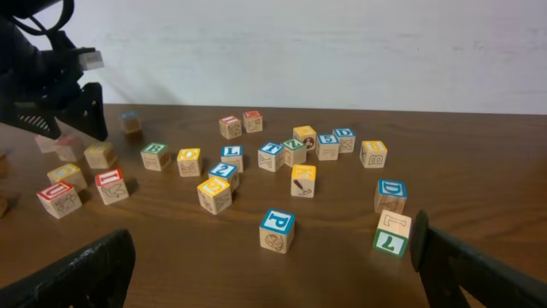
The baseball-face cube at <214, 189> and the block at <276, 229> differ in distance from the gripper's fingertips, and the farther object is the baseball-face cube.
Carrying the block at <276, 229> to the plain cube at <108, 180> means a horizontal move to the left in the frame.
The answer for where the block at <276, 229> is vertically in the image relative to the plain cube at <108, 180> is down.
